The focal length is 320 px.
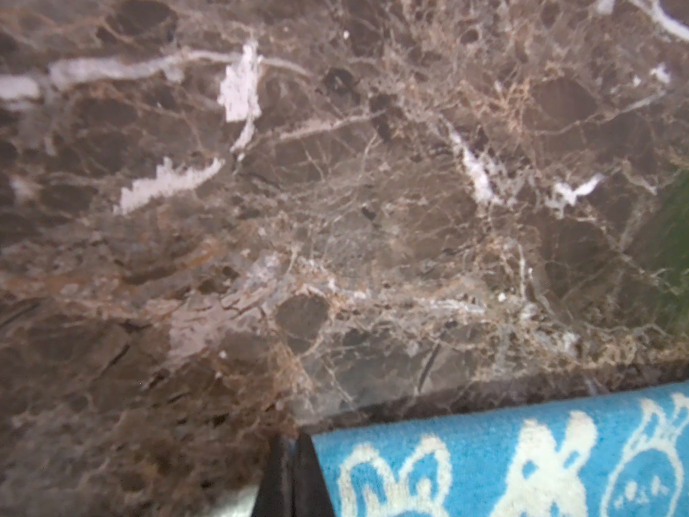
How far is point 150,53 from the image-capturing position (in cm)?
7.8

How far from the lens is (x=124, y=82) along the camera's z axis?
7.6 cm

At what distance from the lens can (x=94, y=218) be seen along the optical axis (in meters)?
0.073

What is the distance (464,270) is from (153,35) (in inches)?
4.60

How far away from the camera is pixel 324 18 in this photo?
0.100m

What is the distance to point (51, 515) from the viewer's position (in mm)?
69

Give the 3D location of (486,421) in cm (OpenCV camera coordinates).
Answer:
(4.8, 5.3, 12.2)

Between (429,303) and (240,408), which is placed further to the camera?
(429,303)

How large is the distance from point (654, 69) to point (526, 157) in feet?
0.266

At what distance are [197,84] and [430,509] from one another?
0.460 feet

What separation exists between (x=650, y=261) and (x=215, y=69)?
193 millimetres

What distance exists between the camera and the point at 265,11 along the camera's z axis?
9.2 cm

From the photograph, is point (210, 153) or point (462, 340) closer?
point (210, 153)

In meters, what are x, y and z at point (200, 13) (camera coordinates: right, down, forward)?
(-0.039, -0.062, 0.084)

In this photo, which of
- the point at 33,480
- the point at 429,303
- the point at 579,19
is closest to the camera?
the point at 33,480

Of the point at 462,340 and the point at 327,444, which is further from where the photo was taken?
the point at 462,340

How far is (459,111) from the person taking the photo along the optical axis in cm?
12.2

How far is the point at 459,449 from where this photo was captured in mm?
114

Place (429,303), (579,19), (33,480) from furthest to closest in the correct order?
(579,19) > (429,303) > (33,480)

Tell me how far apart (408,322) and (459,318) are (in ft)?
0.069

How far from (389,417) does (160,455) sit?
2.82 inches

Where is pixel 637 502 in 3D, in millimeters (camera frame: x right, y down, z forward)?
(119, 95, 156)

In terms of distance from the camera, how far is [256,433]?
92 millimetres
